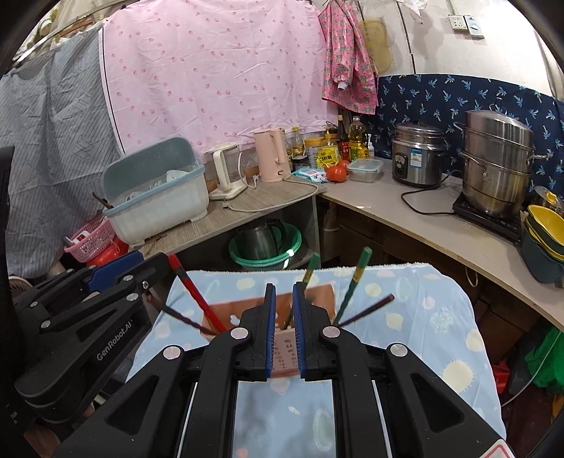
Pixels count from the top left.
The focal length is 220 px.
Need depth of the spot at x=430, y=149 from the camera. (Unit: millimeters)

671 mm

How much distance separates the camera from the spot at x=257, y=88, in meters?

0.889 m

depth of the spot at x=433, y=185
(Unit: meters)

0.759 m

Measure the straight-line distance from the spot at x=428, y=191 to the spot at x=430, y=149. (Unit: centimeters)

17.6 cm

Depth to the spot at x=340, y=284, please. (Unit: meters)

0.467 m

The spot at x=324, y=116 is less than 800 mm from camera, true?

no

